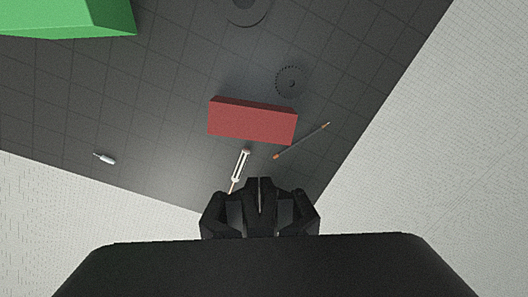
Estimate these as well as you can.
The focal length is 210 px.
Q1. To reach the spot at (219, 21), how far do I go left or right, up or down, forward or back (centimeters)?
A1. left by 5 cm, up by 14 cm, forward by 22 cm

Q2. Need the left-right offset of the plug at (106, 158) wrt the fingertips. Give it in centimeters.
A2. left by 27 cm

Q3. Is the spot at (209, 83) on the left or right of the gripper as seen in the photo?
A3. left

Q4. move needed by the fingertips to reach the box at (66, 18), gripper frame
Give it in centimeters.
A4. left by 19 cm, up by 12 cm, forward by 13 cm

